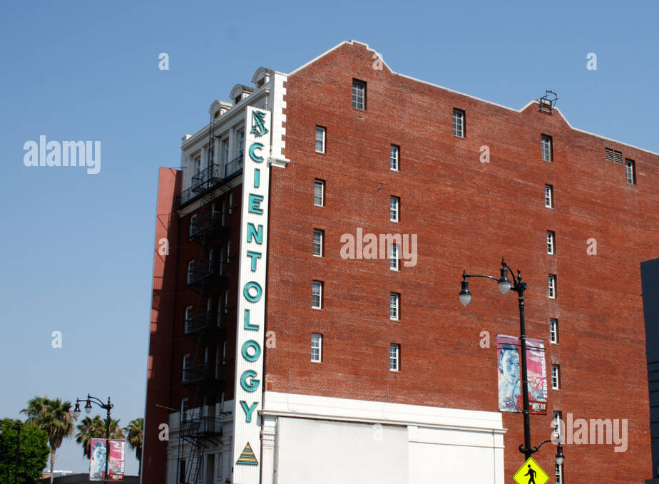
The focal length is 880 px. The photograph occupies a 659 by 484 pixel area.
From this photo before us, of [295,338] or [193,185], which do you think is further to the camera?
[193,185]

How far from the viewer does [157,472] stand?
56041 millimetres

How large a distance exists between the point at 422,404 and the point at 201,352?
1410 cm

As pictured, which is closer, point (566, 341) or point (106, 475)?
point (106, 475)

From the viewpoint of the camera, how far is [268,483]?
47102 mm

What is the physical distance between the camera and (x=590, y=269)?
2447 inches

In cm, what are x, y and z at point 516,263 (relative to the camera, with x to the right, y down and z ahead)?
(1257, 143, 5854)

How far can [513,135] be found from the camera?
2421 inches

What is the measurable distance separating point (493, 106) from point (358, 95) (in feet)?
35.2

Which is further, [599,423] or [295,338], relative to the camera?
[599,423]

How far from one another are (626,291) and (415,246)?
18.6m

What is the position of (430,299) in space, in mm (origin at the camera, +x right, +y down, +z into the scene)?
(6377, 3648, 55090)

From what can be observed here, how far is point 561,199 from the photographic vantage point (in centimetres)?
6239

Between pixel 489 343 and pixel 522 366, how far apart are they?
101ft

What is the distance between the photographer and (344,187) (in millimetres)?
54049

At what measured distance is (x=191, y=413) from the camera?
53.7 m

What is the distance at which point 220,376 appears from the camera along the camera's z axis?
52.2 m

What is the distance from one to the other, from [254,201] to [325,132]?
7.16 metres

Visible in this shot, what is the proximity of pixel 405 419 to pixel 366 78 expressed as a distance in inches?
857

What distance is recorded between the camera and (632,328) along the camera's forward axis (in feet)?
207

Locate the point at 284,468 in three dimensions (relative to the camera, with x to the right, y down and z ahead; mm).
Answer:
(-2480, 12381, 47587)
